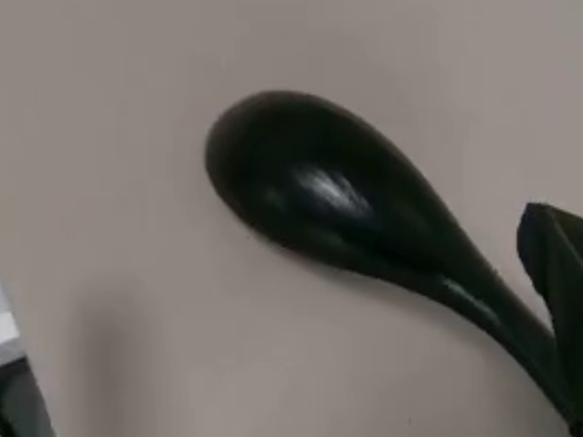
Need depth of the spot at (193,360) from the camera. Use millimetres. The spot at (193,360) sits about 211 millimetres away.
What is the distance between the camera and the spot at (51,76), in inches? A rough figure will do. 9 inches, roughly.
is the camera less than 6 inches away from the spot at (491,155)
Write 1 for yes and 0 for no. 0
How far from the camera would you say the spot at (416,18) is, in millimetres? 255 millimetres from the camera.
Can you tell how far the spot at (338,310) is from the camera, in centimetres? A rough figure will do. 23 centimetres from the camera.
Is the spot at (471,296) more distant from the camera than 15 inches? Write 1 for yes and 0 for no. 0
